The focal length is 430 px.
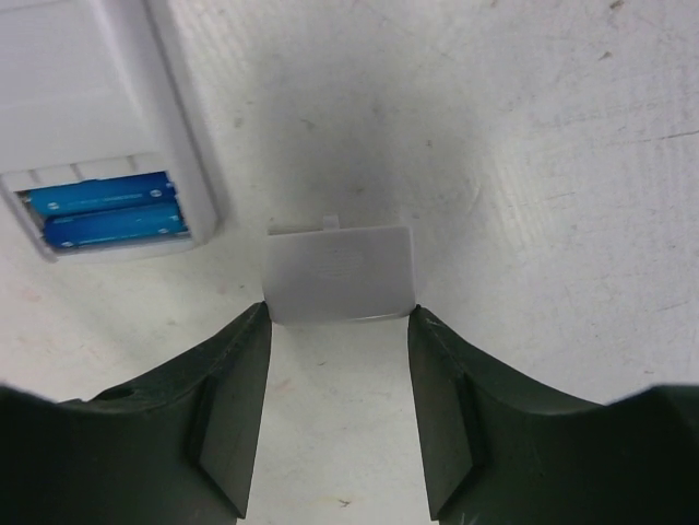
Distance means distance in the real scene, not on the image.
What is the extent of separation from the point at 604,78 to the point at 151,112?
0.117 metres

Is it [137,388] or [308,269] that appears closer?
[137,388]

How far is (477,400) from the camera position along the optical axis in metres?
0.071

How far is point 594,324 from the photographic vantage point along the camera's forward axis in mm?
162

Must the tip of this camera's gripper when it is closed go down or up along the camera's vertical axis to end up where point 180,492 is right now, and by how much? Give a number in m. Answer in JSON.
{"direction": "down", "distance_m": 0.018}

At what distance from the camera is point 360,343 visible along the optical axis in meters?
0.168

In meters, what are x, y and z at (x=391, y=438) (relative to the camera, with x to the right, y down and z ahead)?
(0.021, 0.084, 0.203)

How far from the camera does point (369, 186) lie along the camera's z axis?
0.429 feet

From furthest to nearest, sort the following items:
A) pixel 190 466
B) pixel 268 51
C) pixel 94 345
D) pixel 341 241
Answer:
pixel 94 345
pixel 341 241
pixel 268 51
pixel 190 466

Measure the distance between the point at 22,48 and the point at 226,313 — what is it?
0.319 ft

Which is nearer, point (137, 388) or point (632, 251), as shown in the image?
point (137, 388)

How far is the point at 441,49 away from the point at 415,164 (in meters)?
0.031

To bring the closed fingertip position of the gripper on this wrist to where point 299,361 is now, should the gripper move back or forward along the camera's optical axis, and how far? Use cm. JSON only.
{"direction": "forward", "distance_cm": 2.5}

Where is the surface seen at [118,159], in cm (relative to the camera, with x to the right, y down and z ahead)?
(-5.9, -2.6, 11.1)

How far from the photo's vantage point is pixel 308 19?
106mm

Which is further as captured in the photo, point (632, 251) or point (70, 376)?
point (70, 376)

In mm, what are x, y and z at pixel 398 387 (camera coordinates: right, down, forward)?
(22, 54, 183)

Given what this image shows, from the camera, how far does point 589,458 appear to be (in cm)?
4.4

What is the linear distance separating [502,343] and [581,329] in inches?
1.17

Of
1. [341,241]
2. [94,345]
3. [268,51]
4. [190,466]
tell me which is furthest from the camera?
[94,345]

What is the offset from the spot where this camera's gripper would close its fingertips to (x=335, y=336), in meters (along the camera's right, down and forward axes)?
(-0.001, 0.010, 0.017)

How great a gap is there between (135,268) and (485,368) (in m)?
0.120

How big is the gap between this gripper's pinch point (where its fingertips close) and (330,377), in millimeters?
43

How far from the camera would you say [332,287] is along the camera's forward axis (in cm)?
14.1

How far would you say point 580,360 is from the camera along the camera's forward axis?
0.567 ft

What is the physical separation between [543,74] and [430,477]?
0.107m

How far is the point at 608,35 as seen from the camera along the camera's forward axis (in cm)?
10.7
